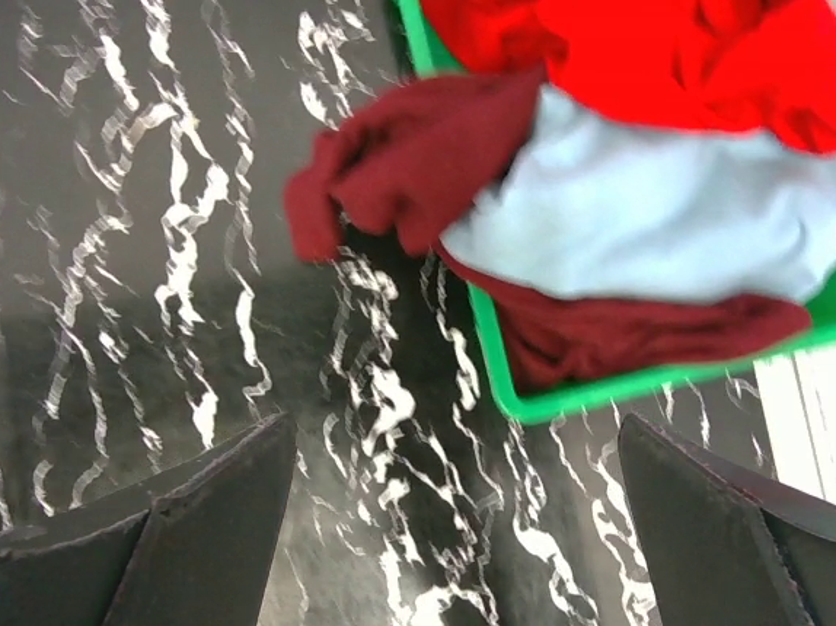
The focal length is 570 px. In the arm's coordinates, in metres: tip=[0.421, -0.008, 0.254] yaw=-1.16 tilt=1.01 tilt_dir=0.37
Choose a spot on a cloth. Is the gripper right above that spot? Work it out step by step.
Cloth: pixel (733, 66)
Spot straight below the gripper: (438, 433)
Gap right in the image ≈ 0.137 m
Gap up in the image ≈ 0.171 m
Image right, in the arm's axes = (cos(yaw), sin(yaw)) = (cos(-1.16), sin(-1.16)) = (0.399, -0.917)
Image up, in the arm's axes = (-sin(yaw), cos(yaw)) = (0.917, 0.399)
Move = gap right × image right + gap up × image up = 0.137 × (0.399, -0.917) + 0.171 × (0.917, 0.399) = (0.211, -0.057) m
Target = tip + move = (0.421, -0.008) + (0.211, -0.057) = (0.632, -0.065) m
Length of the move = √(0.211² + (-0.057)²) = 0.219 m
Lined up (within 0.02 m)? 0.219 ≥ 0.02, so no
